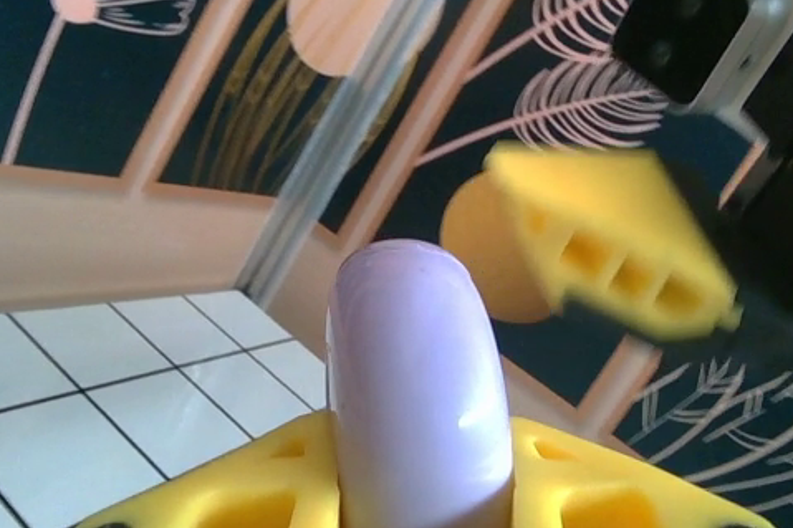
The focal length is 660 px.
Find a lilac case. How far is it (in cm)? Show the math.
Location: (414, 360)
Edges: (335, 432), (508, 416)
Span in the image = sqrt((508 - 335)**2 + (432 - 416)**2) = 174 px
True span ~ 2.0 cm
Distance = focal length * true span / span in the image = 660 * 2.0 / 174 = 7.6 cm
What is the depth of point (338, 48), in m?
0.744
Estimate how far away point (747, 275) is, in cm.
15.8
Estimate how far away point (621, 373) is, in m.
0.694
